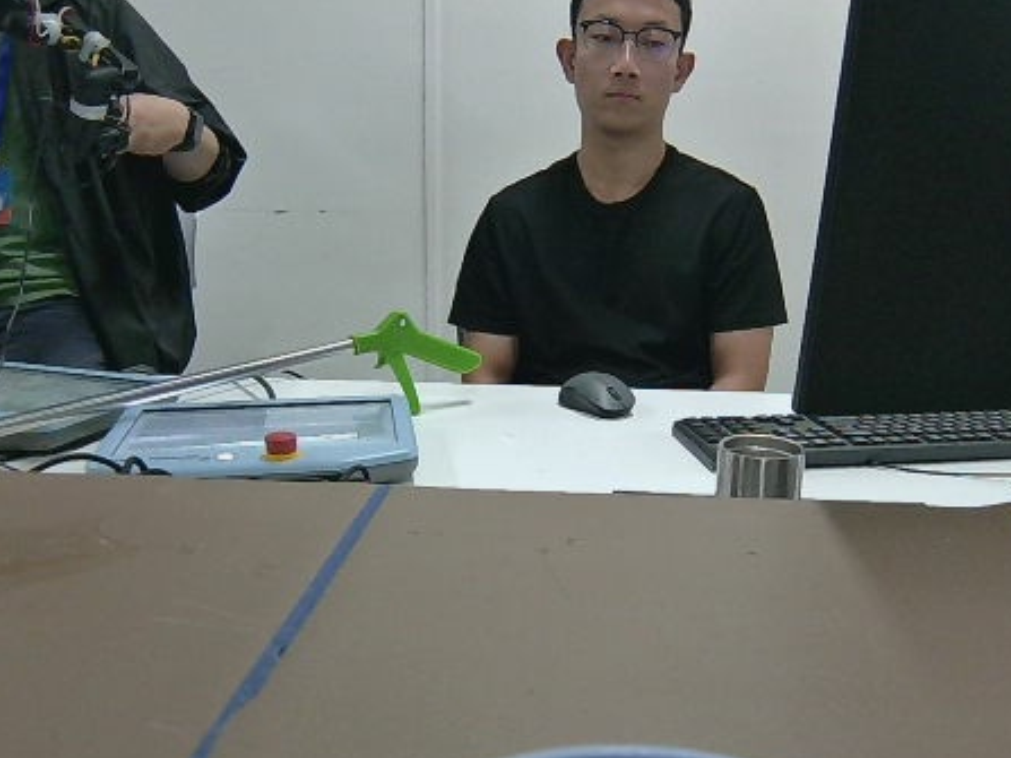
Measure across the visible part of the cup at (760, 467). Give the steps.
Real span ≈ 5.6 cm
Opposite edges: (718, 467), (804, 467)
Span in the image = 804 − 718 = 86 px
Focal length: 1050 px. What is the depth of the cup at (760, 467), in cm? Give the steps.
Distance = focal length × real span / span in the image = 1050 × 5.6 / 86 = 68.4 cm
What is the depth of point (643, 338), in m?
1.54
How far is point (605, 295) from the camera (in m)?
1.54
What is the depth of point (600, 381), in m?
1.24
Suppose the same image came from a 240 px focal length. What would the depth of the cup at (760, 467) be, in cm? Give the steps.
Distance = focal length × real span / span in the image = 240 × 5.6 / 86 = 15.6 cm
